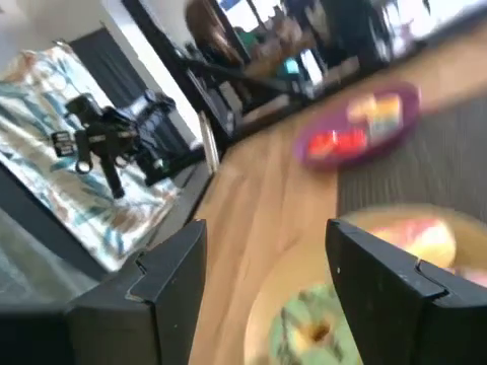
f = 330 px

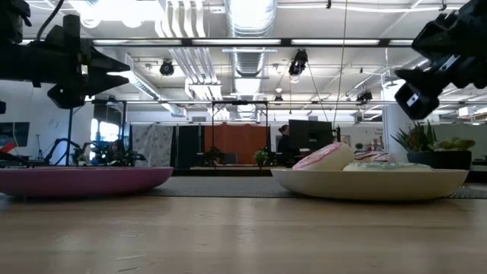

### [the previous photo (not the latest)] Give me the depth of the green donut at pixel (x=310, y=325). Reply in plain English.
I'd say 239 mm.

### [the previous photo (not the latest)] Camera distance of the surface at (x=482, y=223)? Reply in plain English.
The depth is 256 mm.

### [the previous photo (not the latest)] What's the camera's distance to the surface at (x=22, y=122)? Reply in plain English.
Maybe 2347 mm.

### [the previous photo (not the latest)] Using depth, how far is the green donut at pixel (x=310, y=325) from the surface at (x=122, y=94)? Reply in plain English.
Approximately 3442 mm.

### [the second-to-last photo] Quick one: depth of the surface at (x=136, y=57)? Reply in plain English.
The depth is 3451 mm.

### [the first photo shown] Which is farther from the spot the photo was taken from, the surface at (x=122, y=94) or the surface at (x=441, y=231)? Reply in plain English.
The surface at (x=122, y=94), by depth.

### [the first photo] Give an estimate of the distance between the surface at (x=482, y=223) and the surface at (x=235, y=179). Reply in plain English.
Close to 416 mm.

